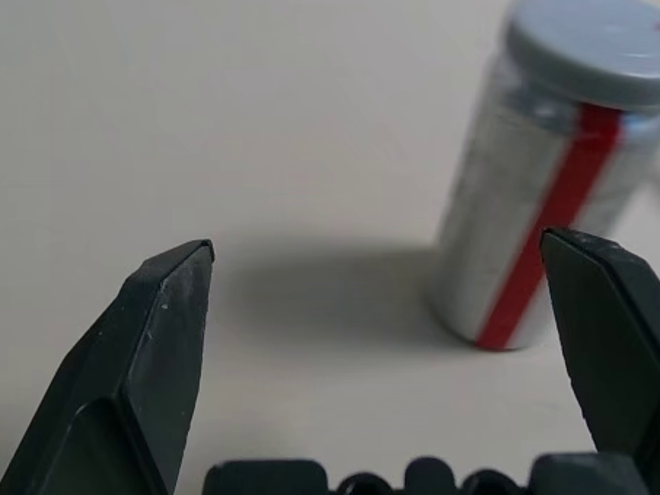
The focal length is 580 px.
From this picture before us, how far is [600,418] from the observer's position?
9.5cm

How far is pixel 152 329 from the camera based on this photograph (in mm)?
89

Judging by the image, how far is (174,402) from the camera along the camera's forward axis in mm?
95

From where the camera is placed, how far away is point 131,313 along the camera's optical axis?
0.09 metres

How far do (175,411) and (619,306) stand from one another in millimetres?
73

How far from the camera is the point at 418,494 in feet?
0.20

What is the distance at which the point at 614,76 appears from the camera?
0.433ft

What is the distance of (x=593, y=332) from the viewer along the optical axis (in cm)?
9.9

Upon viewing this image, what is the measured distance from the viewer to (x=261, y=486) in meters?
0.06

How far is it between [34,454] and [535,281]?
5.76 inches

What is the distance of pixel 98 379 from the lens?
0.08 metres

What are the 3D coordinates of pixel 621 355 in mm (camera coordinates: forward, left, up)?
(90, -46, -17)

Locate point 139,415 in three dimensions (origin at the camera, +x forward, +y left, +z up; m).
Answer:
(0.081, 0.027, -0.023)

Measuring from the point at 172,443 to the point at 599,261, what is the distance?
0.08 meters

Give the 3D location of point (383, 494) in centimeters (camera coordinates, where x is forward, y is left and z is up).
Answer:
(6.2, -0.6, -2.6)
